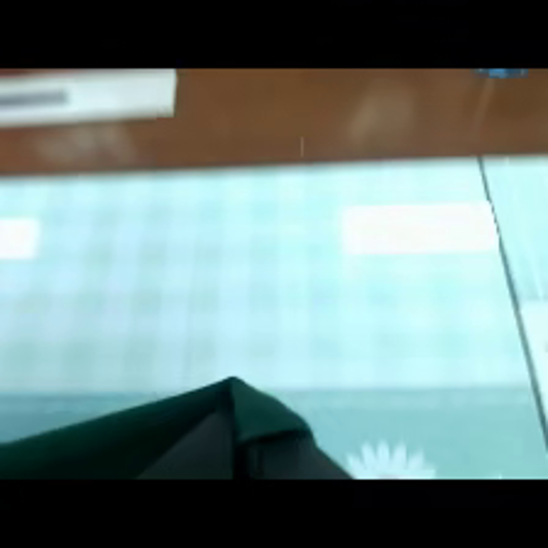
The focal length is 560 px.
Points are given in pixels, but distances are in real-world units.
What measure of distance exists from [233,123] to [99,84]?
26.6 centimetres

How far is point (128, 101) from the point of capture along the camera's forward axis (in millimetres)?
974

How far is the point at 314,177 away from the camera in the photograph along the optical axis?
864 millimetres

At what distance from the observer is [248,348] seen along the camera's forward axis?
723 millimetres

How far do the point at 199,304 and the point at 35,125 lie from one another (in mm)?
465

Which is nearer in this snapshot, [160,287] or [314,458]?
[314,458]

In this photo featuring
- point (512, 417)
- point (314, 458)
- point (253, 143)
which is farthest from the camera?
point (253, 143)

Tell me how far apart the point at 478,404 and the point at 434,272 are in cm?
19.2

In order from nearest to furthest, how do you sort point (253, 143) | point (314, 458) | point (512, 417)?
1. point (314, 458)
2. point (512, 417)
3. point (253, 143)

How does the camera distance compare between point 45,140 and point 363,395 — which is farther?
point 45,140

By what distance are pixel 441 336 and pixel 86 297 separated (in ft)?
1.56

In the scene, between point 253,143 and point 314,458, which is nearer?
point 314,458

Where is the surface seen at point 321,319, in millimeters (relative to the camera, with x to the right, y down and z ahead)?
(111, 18, 739)

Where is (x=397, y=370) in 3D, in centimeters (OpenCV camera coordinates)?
(19.8, 8.1, 69.4)

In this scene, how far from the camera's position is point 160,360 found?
0.72 metres

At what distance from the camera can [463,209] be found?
2.682 feet

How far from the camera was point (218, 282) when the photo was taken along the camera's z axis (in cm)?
77.8

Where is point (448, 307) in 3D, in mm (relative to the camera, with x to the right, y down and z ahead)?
(278, 2, 738)

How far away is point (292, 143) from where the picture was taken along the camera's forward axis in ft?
2.96

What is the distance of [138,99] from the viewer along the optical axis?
97.5 cm

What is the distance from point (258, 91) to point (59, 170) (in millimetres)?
360

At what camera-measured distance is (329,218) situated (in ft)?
2.70

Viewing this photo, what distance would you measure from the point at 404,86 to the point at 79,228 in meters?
0.59
